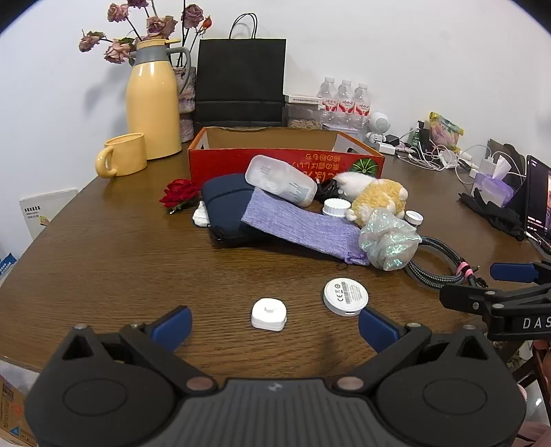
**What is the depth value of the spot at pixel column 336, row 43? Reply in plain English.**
The estimated depth of the spot at pixel column 336, row 43 from the camera is 639mm.

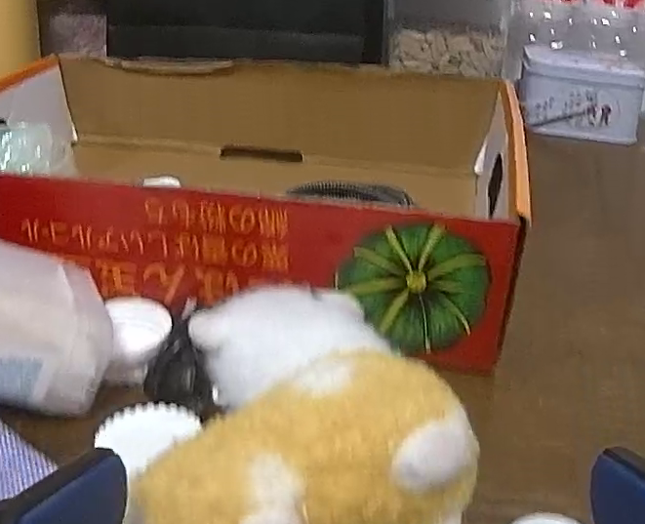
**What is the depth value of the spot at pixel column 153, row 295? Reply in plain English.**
The estimated depth of the spot at pixel column 153, row 295 from the camera is 306mm.

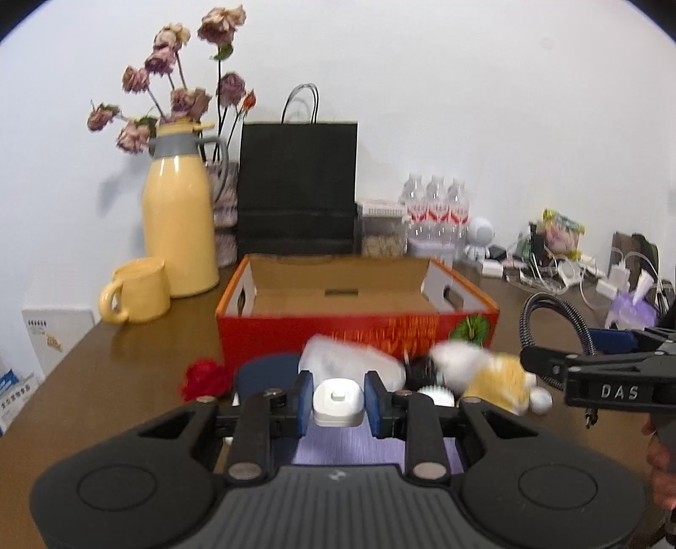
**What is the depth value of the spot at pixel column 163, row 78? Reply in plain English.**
The estimated depth of the spot at pixel column 163, row 78 from the camera is 556mm.

